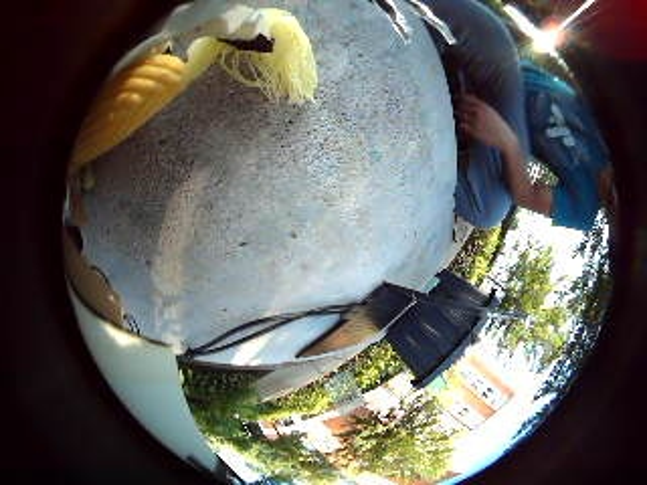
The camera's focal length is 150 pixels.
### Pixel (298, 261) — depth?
133 mm

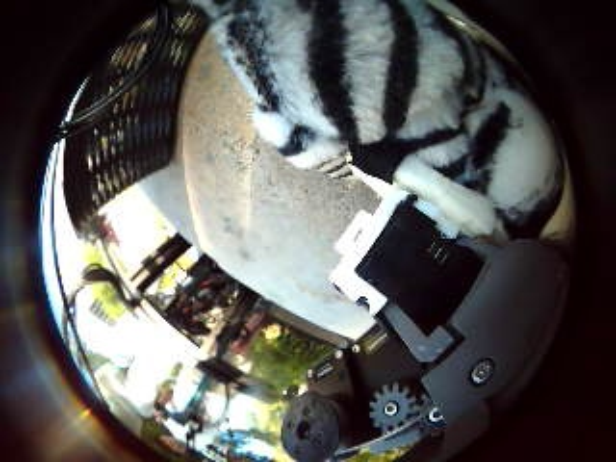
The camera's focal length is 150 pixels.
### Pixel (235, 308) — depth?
294 mm

